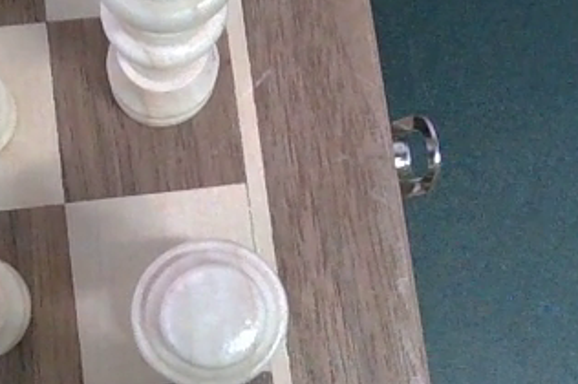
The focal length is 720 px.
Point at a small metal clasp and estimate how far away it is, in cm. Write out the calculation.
Position in the image: (416, 150)
Opposite edges: (414, 115), (420, 195)
Size in the image = √((420 - 414)² + (195 - 115)²) = 80 px
Real size ≈ 1.4 cm
Distance = focal length · real size / size in the image = 720 · 1.4 / 80 = 12.6 cm
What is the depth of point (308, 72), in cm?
12.2
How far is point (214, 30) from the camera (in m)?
0.09
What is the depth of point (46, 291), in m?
0.11
